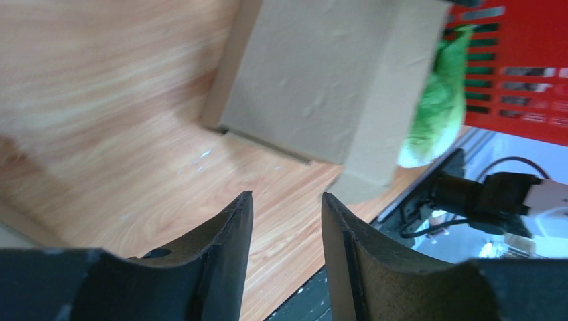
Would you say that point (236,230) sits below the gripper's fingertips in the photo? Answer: Yes.
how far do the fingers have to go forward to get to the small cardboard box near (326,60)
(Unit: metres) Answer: ~0.100 m.
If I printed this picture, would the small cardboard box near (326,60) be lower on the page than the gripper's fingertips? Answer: No.
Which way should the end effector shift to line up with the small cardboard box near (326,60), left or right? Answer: Right.
